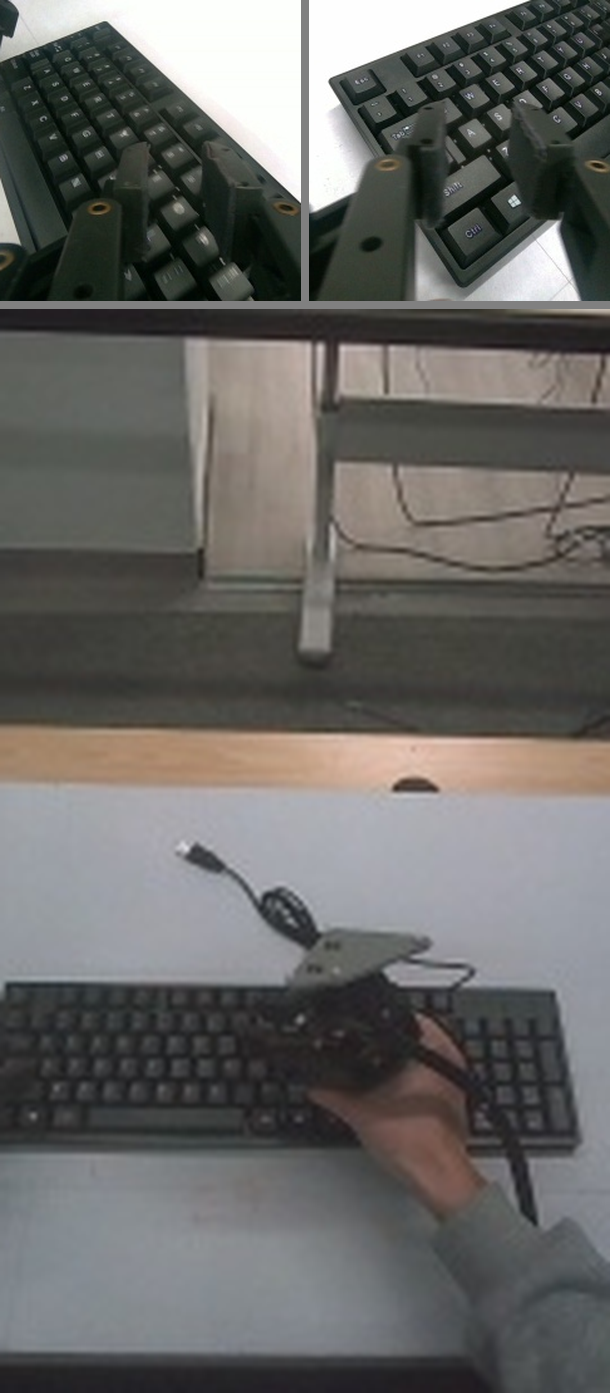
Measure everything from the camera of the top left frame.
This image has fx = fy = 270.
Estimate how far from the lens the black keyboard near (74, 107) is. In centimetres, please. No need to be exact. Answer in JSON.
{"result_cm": 18}
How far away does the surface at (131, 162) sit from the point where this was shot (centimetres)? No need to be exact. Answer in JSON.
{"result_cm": 9}
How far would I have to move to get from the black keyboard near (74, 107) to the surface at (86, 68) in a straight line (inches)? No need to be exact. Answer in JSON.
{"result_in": 2}
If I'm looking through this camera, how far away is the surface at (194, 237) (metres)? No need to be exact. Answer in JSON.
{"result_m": 0.12}
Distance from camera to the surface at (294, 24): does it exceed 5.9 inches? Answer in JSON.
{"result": true}
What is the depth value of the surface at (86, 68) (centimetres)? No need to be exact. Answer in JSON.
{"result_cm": 21}
